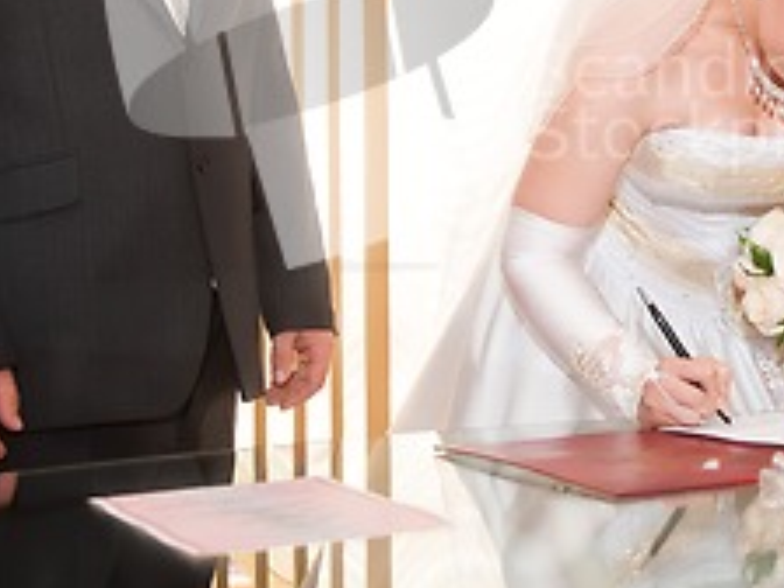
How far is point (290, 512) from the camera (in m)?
1.651
